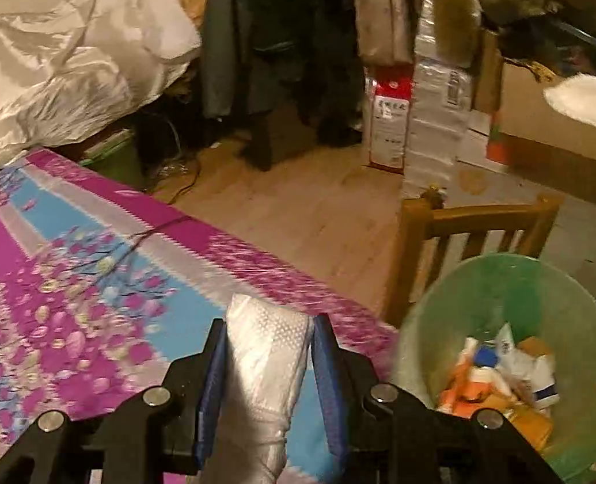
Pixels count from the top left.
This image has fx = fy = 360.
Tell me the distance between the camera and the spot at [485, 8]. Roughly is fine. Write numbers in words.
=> forty-nine centimetres
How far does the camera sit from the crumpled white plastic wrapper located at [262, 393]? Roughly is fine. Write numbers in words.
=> ten centimetres
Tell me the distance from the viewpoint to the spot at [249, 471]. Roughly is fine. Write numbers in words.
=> nine centimetres
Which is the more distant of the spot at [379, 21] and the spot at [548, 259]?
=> the spot at [379, 21]
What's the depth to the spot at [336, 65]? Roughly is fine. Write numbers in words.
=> one hundred fifteen centimetres
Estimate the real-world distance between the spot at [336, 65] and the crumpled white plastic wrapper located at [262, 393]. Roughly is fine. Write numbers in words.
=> one hundred twenty-six centimetres
